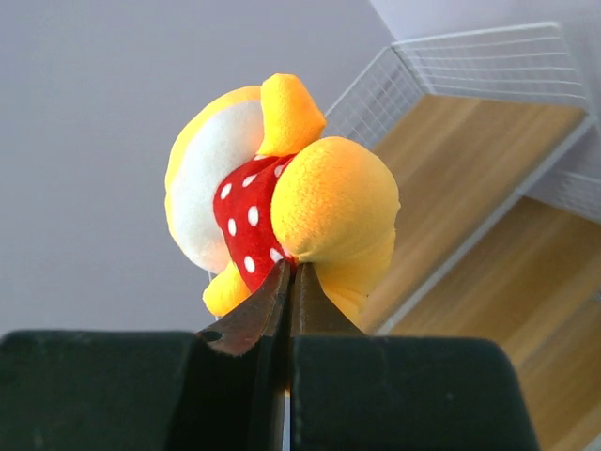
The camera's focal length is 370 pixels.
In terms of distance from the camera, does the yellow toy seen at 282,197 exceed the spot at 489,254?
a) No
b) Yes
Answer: a) No
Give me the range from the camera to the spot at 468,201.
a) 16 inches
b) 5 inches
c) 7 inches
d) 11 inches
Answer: d) 11 inches
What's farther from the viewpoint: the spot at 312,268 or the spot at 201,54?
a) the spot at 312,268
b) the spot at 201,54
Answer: b) the spot at 201,54
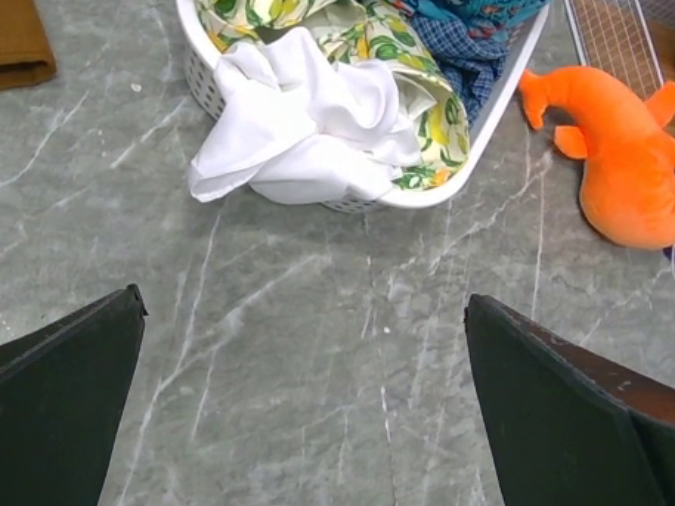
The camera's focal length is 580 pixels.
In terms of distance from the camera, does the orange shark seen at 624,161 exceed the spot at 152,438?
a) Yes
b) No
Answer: a) Yes
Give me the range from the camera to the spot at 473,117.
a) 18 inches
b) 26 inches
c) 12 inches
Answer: a) 18 inches
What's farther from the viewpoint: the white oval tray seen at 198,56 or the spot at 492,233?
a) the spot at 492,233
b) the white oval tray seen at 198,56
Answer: a) the spot at 492,233
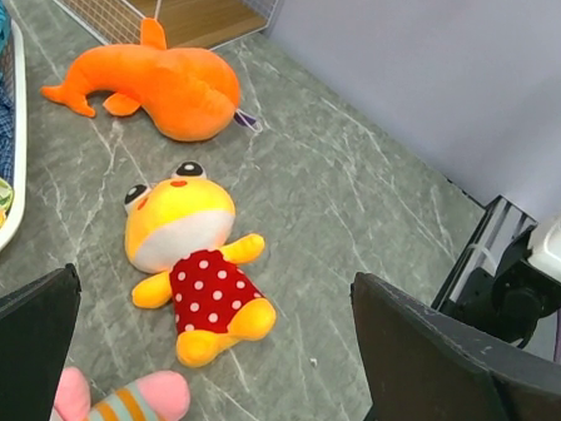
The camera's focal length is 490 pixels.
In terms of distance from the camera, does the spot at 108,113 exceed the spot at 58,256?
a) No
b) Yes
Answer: b) Yes
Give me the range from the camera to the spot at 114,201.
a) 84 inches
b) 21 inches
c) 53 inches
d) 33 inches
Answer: b) 21 inches
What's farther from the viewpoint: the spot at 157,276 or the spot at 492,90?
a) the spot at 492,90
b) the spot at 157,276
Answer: a) the spot at 492,90
